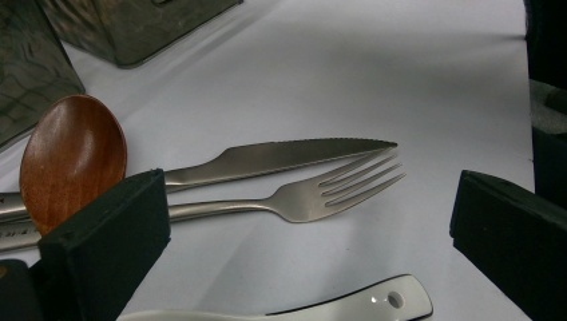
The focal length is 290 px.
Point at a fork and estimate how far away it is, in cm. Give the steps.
Pixel: (312, 198)
Opposite edges: (284, 184), (294, 222)
Apparent span = √((294 − 284)² + (222 − 184)²) = 39 px
Physical span ≈ 2.0 cm
Depth = focal length × physical span / apparent span = 290 × 2.0 / 39 = 14.9 cm
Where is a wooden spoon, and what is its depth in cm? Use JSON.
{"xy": [74, 161], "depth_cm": 13.1}
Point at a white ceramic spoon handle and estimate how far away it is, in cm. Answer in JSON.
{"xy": [395, 300], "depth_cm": 11.2}
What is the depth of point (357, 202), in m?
0.150
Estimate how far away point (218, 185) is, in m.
0.147
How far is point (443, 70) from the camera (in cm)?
23.9
